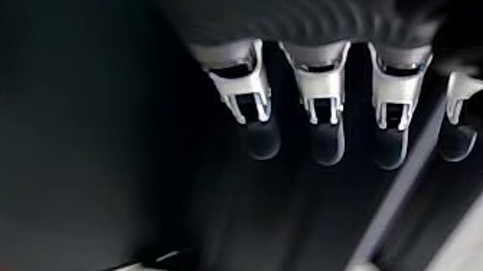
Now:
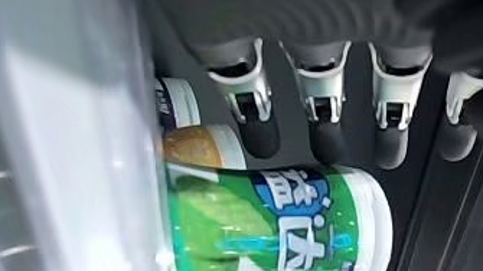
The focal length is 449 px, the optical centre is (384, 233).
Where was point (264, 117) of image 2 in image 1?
on the gripper
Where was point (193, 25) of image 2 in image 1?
on the gripper
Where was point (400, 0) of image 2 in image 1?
on the gripper
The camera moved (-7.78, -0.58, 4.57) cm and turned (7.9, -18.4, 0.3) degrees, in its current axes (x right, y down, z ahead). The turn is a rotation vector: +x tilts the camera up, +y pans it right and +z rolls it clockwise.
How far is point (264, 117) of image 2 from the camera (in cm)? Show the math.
Same point in image 1: it moves with the camera, so can't triangulate
Depth by eye ≈ 17.4 cm
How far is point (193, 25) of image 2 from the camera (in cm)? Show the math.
Same point in image 1: it moves with the camera, so can't triangulate
Depth by eye ≈ 9.2 cm
